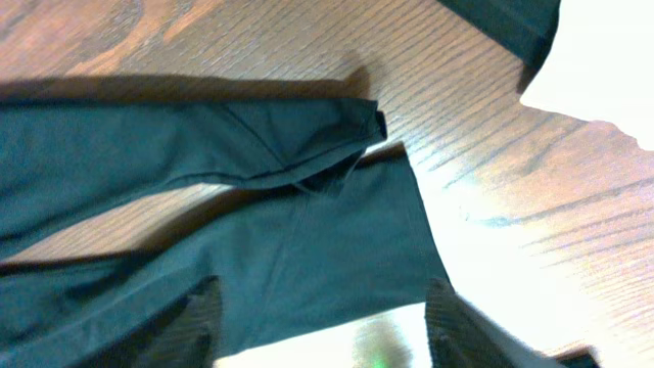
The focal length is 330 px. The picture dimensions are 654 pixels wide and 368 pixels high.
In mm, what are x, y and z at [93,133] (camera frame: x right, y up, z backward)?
(-140, 30, -200)

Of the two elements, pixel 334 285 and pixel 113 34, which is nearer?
pixel 113 34

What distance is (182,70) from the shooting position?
18.8 centimetres

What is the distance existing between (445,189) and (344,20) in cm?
12.3

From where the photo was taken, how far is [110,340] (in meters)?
0.29

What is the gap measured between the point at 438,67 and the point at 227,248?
179 millimetres

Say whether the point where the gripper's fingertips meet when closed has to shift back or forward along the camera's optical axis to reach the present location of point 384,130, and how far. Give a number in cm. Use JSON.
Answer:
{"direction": "forward", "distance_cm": 8.7}

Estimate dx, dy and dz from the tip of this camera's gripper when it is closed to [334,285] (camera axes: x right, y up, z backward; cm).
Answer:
(0.9, -4.5, -16.2)

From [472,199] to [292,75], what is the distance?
14.4 cm

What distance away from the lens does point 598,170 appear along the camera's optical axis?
0.700ft

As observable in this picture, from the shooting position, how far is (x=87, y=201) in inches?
8.82

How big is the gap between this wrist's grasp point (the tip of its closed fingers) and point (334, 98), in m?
0.12

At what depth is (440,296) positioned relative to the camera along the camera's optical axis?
0.269 feet

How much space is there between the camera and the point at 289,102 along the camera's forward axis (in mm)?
185

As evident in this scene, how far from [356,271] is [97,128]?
7.68 inches

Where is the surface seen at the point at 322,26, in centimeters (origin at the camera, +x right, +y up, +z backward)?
(-0.1, 8.3, -17.6)

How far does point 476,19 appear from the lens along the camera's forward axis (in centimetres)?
17.0

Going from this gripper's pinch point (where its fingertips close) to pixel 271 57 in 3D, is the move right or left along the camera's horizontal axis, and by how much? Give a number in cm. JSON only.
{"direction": "left", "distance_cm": 2.9}

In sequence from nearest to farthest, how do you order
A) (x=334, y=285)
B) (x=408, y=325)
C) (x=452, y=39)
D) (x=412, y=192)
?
(x=452, y=39) < (x=412, y=192) < (x=334, y=285) < (x=408, y=325)

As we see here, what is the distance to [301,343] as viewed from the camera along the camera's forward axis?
29.5 centimetres

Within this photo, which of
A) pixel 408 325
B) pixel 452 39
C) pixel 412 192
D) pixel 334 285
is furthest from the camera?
pixel 408 325

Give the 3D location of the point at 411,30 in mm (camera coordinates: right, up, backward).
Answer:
(47, 82, -177)

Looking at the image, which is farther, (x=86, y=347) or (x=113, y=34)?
(x=86, y=347)

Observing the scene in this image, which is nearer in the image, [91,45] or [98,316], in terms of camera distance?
[91,45]

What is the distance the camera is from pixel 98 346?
29.3 cm

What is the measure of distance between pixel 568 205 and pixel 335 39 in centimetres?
19.3

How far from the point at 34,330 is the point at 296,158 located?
0.27m
